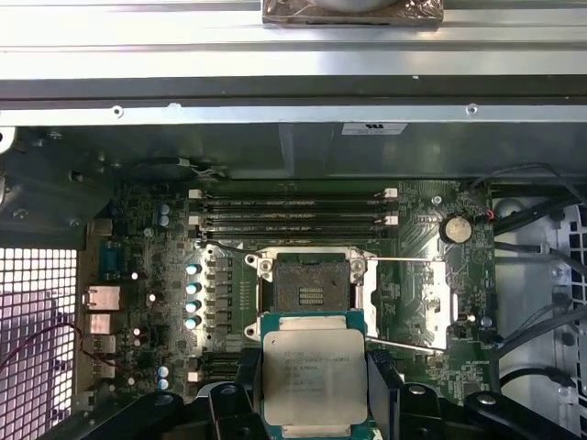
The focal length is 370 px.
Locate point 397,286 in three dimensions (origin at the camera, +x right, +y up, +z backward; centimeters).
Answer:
(8.2, -4.8, -28.1)

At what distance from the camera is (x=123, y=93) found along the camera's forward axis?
14.2 cm

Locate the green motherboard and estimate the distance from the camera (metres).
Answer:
(165,302), 0.284 metres

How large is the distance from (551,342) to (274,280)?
0.23 meters

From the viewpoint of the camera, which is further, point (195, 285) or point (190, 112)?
point (195, 285)

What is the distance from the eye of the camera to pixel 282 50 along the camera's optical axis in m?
0.31

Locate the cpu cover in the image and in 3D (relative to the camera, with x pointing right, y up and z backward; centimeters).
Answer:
(371, 280), at (6.0, -4.3, -27.4)

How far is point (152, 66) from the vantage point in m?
0.31

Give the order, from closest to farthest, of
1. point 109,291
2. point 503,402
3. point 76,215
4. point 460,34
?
point 503,402 < point 76,215 < point 109,291 < point 460,34

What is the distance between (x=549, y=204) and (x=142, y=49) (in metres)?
0.36

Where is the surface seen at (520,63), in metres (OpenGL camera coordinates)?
(0.198, 0.139, -0.310)

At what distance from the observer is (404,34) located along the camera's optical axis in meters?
0.31

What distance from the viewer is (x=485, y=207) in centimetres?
28.2

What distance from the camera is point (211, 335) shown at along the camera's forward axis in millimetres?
281

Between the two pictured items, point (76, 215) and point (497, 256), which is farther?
point (497, 256)

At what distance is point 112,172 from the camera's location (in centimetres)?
24.4

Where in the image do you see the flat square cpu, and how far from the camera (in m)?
(312, 374), 0.151 m

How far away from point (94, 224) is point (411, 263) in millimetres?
239

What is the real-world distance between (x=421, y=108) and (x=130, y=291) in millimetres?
240

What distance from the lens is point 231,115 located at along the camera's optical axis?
0.14 m
